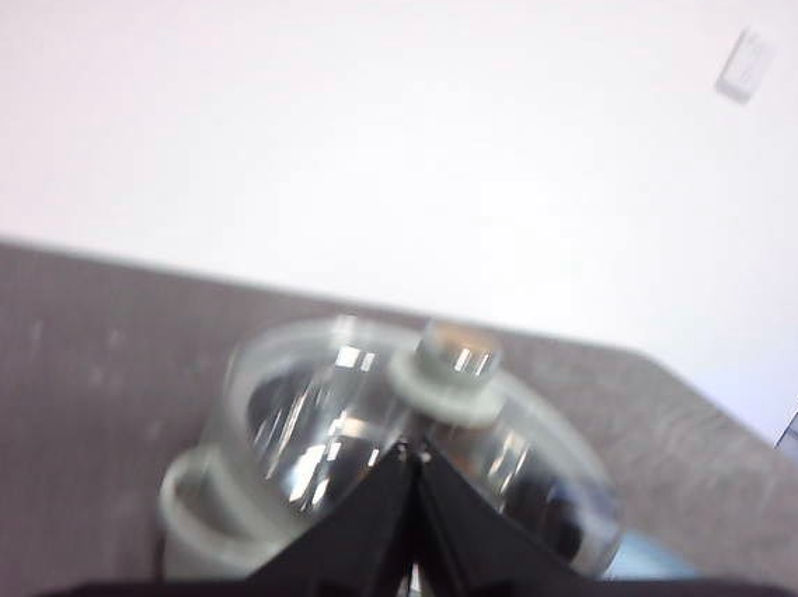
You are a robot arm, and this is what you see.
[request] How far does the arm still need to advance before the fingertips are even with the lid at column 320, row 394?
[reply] About 24.4 centimetres.
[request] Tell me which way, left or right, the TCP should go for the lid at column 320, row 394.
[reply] It's left for the lid at column 320, row 394.
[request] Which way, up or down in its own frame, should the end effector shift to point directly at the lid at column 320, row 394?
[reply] You'd move down.
